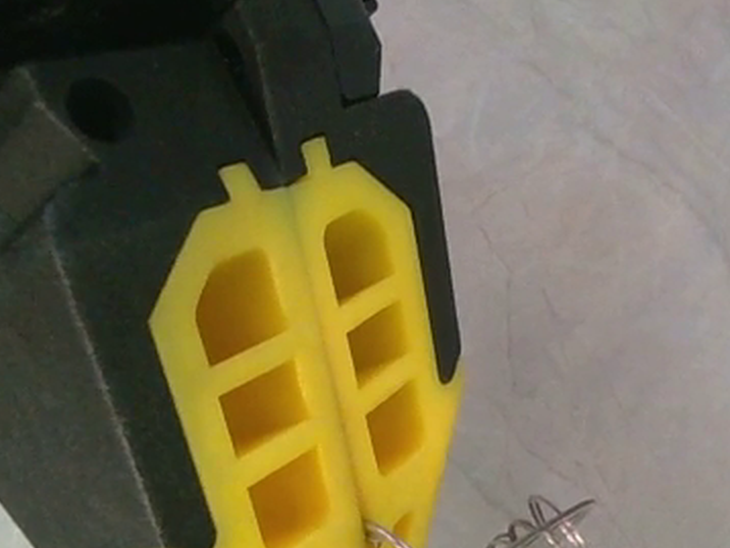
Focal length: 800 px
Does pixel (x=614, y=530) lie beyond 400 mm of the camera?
no
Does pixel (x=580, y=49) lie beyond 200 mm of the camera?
yes
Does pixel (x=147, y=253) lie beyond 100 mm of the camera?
no
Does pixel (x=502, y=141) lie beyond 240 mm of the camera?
yes
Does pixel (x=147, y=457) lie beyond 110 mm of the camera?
no
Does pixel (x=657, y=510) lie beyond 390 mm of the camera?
no
